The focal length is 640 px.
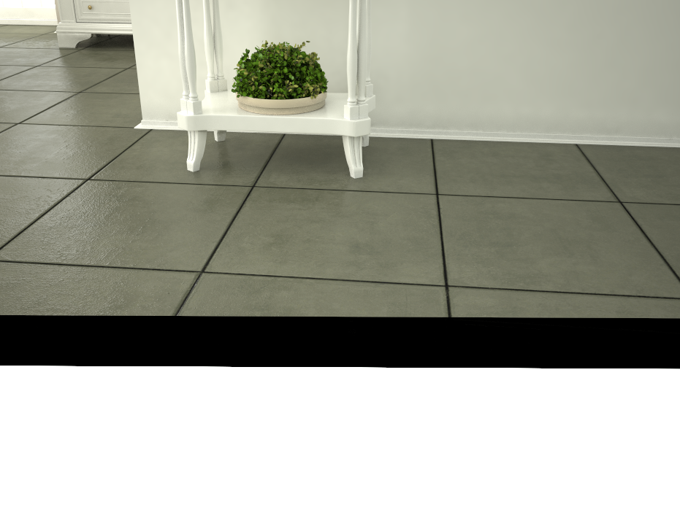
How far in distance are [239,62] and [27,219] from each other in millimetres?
876

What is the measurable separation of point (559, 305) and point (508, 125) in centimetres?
128

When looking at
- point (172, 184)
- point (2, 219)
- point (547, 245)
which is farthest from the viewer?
point (172, 184)

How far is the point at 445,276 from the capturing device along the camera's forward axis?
64.6 inches

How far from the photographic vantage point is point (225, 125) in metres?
2.21

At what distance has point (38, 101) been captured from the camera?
3.16 m

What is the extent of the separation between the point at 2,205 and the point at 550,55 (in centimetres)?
204

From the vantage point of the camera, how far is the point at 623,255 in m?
1.75

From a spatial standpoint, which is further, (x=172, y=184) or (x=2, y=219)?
(x=172, y=184)

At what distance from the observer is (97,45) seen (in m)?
4.57

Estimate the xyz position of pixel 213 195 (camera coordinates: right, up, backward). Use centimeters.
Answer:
(-41, 20, -210)

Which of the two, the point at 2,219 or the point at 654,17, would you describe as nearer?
the point at 2,219

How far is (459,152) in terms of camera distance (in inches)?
98.0

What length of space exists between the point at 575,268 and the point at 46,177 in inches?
68.9

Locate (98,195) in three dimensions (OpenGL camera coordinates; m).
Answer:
(-0.79, 0.19, -2.09)

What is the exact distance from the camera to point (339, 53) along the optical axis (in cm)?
254

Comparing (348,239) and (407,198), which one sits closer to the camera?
(348,239)

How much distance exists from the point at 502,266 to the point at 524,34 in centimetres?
120

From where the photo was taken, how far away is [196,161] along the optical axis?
89.7 inches

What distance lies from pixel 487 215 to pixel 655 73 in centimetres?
109

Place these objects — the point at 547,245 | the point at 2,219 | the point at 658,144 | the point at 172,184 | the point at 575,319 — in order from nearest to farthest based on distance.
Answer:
the point at 575,319 < the point at 547,245 < the point at 2,219 < the point at 172,184 < the point at 658,144

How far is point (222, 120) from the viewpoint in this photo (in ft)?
7.22

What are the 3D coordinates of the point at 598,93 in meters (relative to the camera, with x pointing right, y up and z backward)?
(1.03, 0.64, -2.52)
